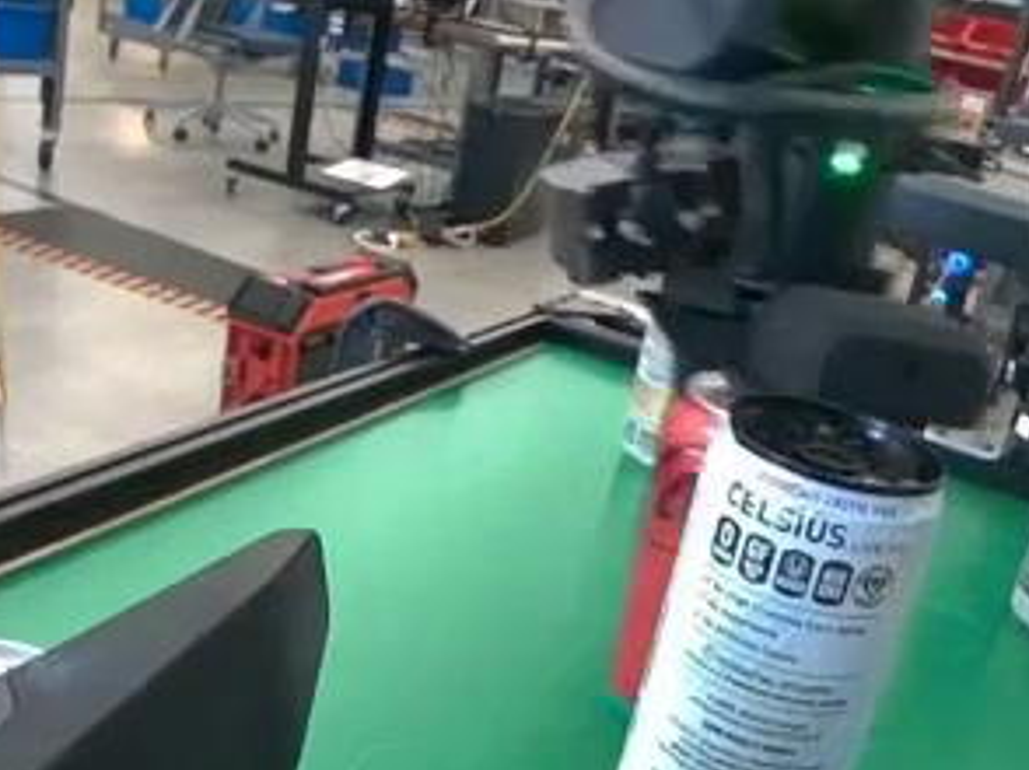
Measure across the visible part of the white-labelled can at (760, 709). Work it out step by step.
True size ≈ 5.4 cm
Opposite edges: (644, 675), (865, 740)
Size in pixels = √((865 - 644)² + (740 - 675)²) = 230 px
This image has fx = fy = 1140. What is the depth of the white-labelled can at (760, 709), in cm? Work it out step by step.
Depth = focal length × true size / size in pixels = 1140 × 5.4 / 230 = 26.8 cm
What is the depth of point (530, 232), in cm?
367.9
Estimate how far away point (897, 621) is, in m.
0.26
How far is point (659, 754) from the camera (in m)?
0.28
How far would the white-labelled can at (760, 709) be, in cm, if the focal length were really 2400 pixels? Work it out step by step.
Depth = focal length × true size / size in pixels = 2400 × 5.4 / 230 = 56.3 cm
